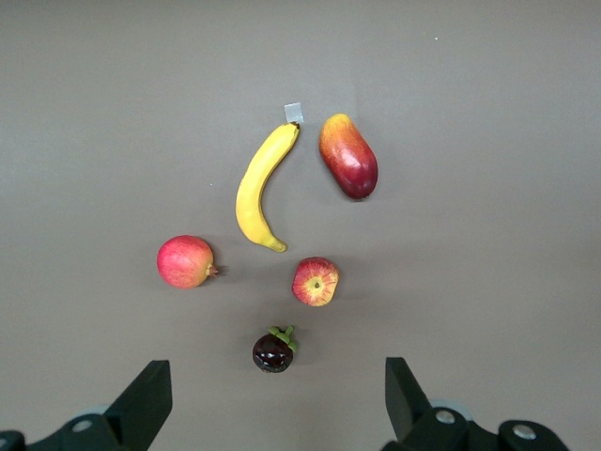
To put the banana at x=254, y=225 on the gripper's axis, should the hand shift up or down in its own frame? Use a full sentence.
In the gripper's own frame, the vertical direction toward the banana at x=254, y=225 is up.
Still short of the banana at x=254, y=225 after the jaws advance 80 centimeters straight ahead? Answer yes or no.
No.
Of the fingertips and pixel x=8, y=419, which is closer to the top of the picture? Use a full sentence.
The fingertips are closer to the top edge than pixel x=8, y=419.
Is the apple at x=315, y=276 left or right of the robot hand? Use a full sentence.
Measured against the claw, the apple at x=315, y=276 lies right.
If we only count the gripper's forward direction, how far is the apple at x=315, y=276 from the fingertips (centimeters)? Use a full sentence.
Only counting the approach direction, the apple at x=315, y=276 is forward of the fingertip plane by 33.6 centimeters.
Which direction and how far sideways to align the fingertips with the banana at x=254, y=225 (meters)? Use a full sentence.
The left/right gap between the gripper fingers and the banana at x=254, y=225 measures 0.061 meters to the left.
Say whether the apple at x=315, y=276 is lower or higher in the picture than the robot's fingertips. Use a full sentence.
In the picture, the apple at x=315, y=276 appears higher than the robot's fingertips.
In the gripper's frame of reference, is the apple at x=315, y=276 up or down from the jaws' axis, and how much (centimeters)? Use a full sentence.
The up/down move of the end effector in its own frame that lines it up with the apple at x=315, y=276 is 3.2 centimeters down.
